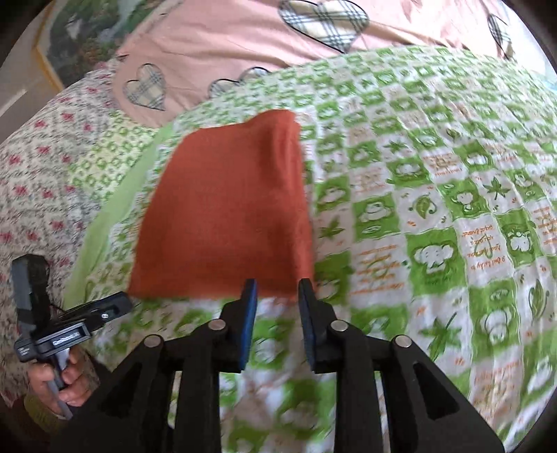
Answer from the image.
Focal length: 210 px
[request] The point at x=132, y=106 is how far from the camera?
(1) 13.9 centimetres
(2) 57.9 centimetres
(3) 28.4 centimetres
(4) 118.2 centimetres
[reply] 2
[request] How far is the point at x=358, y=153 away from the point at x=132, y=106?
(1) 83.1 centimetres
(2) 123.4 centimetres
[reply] 1
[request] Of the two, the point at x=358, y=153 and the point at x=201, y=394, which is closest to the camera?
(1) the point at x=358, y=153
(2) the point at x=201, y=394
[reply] 2
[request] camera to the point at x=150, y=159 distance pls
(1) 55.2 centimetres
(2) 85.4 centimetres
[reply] 1
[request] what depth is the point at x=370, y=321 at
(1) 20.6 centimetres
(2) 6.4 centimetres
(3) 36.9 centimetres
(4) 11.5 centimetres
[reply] 4
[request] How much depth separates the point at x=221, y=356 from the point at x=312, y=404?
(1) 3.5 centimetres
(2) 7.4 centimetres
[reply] 1
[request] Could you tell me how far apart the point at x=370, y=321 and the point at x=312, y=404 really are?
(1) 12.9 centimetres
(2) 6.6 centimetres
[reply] 2
